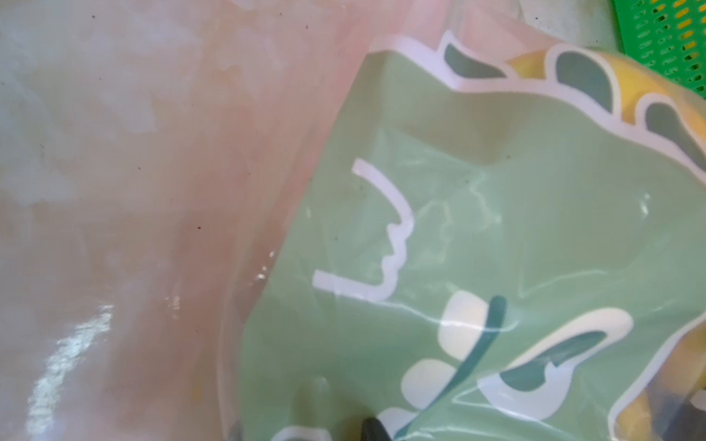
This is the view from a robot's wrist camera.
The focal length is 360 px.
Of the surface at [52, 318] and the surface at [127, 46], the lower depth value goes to the surface at [52, 318].
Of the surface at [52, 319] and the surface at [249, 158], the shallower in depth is the surface at [52, 319].
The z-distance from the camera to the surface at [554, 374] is 0.106 m.
